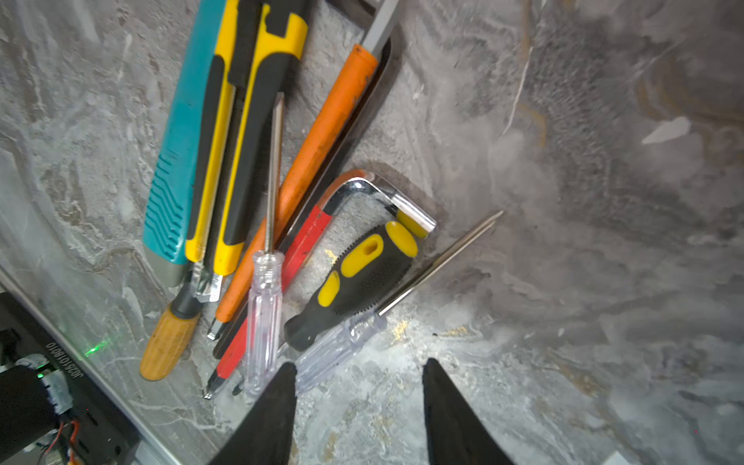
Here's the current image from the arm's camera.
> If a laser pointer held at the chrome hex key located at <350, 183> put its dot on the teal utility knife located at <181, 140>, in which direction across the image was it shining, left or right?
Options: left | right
left
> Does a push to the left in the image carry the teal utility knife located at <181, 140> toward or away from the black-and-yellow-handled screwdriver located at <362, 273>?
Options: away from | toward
away from
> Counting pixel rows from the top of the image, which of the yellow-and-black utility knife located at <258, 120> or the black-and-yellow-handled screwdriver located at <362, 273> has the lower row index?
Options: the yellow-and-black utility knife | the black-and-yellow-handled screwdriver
the yellow-and-black utility knife
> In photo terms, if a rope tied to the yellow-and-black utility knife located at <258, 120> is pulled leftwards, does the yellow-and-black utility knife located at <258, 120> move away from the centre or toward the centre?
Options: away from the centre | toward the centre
away from the centre
